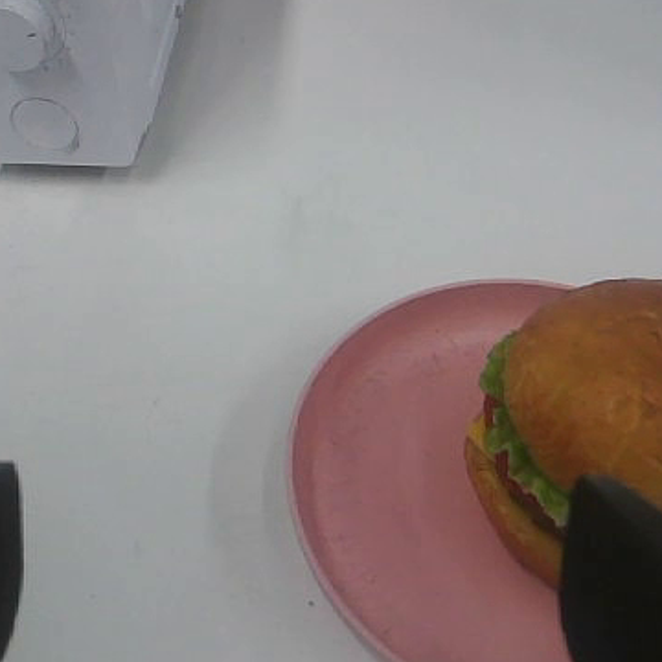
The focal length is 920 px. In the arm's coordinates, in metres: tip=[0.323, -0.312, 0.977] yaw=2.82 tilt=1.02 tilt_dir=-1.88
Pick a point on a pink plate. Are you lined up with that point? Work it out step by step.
Pink plate: pixel (396, 495)
Where the gripper would land if lowered vertically: below the picture
Offset right in the picture ≈ 0.035 m
Offset up in the picture ≈ 0.123 m
Picture right, in the arm's axes = (cos(yaw), sin(yaw)) = (cos(2.82), sin(2.82)) = (-0.949, 0.316)
Picture up, in the arm's axes = (-sin(yaw), cos(yaw)) = (-0.316, -0.949)
Move = offset right × picture right + offset up × picture up = 0.035 × (-0.949, 0.316) + 0.123 × (-0.316, -0.949) = (-0.072, -0.106) m
Goal = tip + move = (0.323, -0.312) + (-0.072, -0.106) = (0.251, -0.418) m
Length of the move = √((-0.072)² + (-0.106)²) = 0.128 m
Lined up (within 0.02 m)? 0.128 ≥ 0.02, so no
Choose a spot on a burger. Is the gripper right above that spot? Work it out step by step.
Burger: pixel (644, 392)
Where the gripper would land if lowered vertically: below the picture
Offset right in the picture ≈ 0.106 m
Offset up in the picture ≈ 0.114 m
Picture right, in the arm's axes = (cos(yaw), sin(yaw)) = (cos(2.82), sin(2.82)) = (-0.949, 0.316)
Picture up, in the arm's axes = (-sin(yaw), cos(yaw)) = (-0.316, -0.949)
Move = offset right × picture right + offset up × picture up = 0.106 × (-0.949, 0.316) + 0.114 × (-0.316, -0.949) = (-0.137, -0.075) m
Goal = tip + move = (0.323, -0.312) + (-0.137, -0.075) = (0.186, -0.387) m
Length of the move = √((-0.137)² + (-0.075)²) = 0.156 m
Lined up (within 0.02 m)? 0.156 ≥ 0.02, so no
